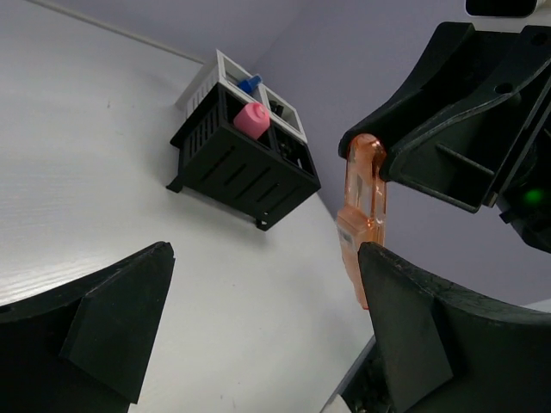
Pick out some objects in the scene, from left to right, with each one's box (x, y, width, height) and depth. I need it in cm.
black plastic crate: [167, 83, 153, 148], 48.2 cm
white plastic crate: [176, 50, 130, 93], 50.6 cm
pink bottle: [233, 102, 37, 38], 44.1 cm
blue plastic object: [238, 75, 25, 19], 56.1 cm

